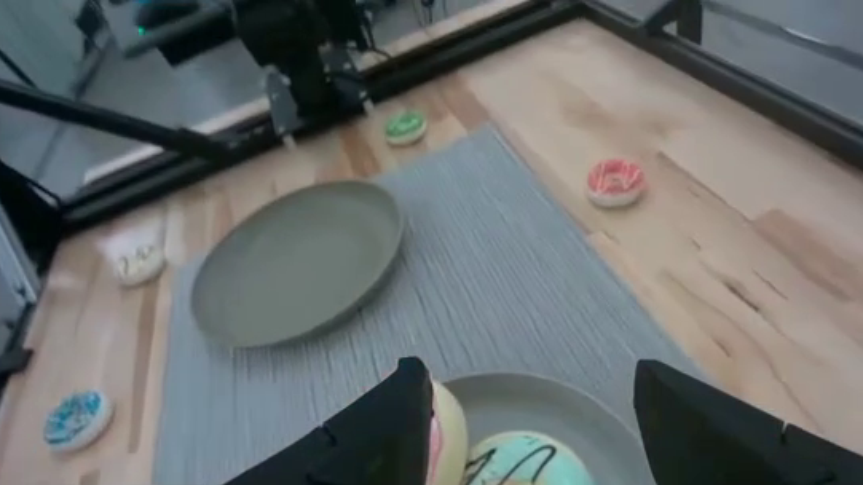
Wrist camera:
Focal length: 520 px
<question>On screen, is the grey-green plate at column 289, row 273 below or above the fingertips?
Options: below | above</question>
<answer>above</answer>
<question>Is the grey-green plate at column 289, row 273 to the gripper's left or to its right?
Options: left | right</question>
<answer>left</answer>
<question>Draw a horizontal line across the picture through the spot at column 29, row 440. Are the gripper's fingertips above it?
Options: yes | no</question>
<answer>yes</answer>
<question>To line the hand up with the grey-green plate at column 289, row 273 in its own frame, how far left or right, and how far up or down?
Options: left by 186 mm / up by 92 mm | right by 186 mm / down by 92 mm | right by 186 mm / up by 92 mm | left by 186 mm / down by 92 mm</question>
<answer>left by 186 mm / down by 92 mm</answer>
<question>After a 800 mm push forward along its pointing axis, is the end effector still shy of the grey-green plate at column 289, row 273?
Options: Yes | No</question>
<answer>No</answer>
